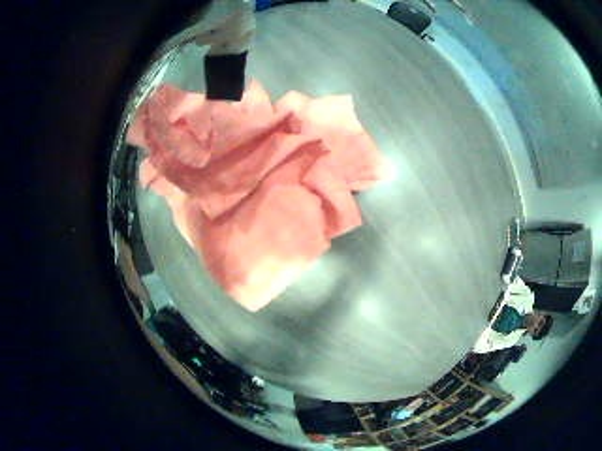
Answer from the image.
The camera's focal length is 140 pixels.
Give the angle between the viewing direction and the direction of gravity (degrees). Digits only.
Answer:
8
